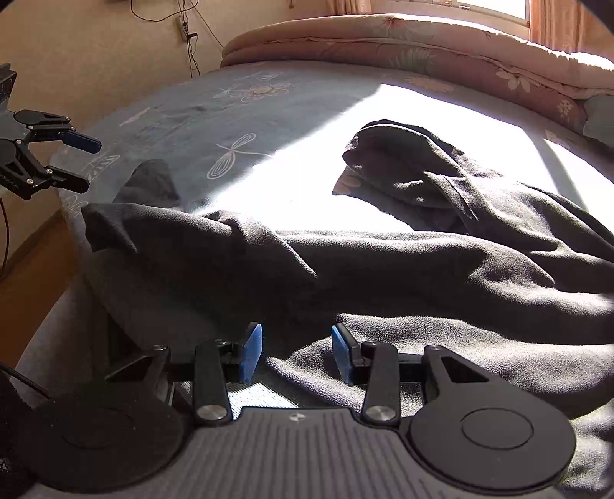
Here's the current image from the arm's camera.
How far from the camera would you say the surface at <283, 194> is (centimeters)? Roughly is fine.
31 cm
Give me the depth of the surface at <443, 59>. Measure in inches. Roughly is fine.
23 in
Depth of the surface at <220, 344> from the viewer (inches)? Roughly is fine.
4 in
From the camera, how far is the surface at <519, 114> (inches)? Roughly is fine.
18 in
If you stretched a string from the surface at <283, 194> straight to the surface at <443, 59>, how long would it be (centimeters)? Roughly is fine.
73 cm
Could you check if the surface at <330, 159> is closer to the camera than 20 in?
yes
